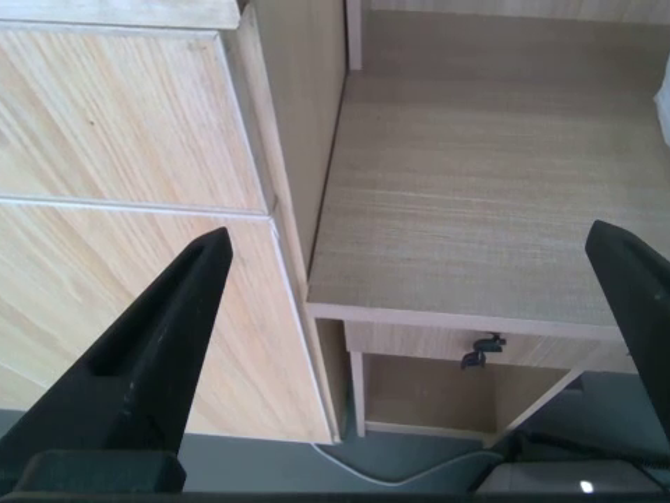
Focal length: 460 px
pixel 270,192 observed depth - 30.1 cm.
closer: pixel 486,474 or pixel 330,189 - Pixel 330,189.
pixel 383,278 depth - 40.6 cm.
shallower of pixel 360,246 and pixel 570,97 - Pixel 360,246.
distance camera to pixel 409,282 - 40.3 cm.
